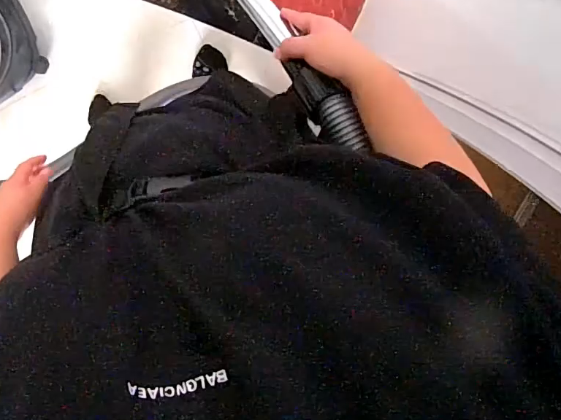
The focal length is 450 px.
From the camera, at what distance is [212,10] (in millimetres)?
1147

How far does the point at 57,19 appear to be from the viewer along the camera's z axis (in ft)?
3.53

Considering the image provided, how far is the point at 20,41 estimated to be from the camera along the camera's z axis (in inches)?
37.75

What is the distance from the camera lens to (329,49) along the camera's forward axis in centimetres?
46.3

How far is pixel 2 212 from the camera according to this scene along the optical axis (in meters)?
0.46

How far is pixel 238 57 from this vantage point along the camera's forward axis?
1224mm

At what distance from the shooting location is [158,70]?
3.894 feet
